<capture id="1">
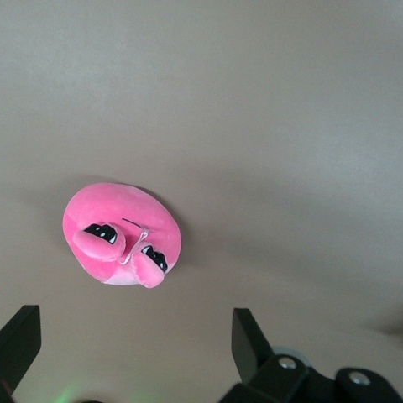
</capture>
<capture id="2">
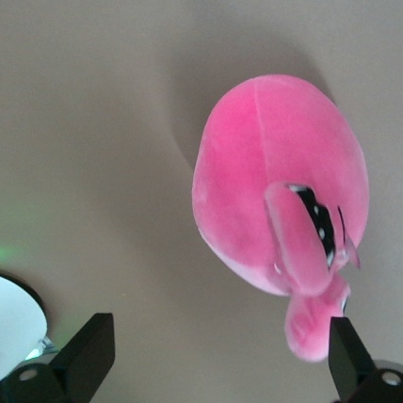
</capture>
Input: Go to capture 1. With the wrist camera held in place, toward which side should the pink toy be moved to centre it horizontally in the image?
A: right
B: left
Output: A
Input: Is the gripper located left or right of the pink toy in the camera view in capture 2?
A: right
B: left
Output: B
